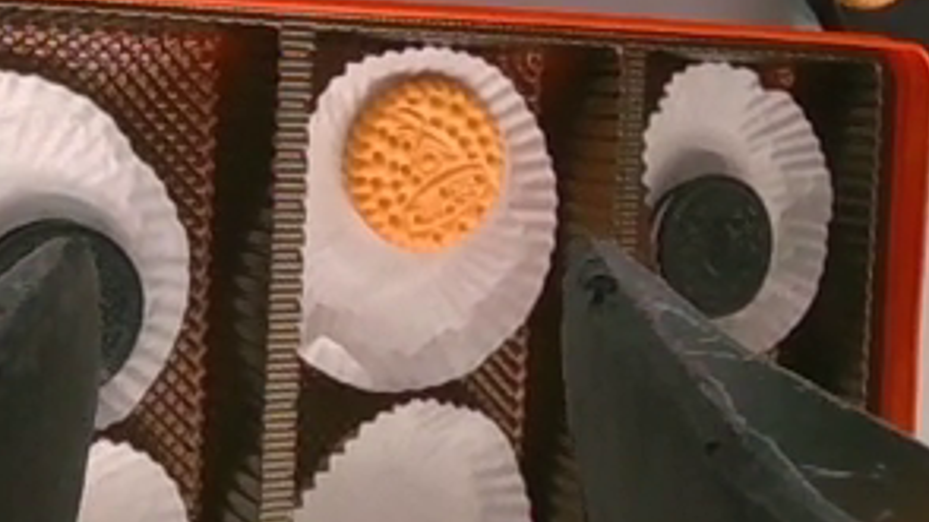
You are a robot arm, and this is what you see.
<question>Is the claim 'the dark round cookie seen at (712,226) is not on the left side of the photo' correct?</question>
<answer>yes</answer>
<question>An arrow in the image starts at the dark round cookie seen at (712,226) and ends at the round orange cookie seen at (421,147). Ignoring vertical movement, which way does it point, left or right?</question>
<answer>left</answer>
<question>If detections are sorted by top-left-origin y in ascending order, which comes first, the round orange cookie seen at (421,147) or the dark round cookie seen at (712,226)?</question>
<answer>the round orange cookie</answer>
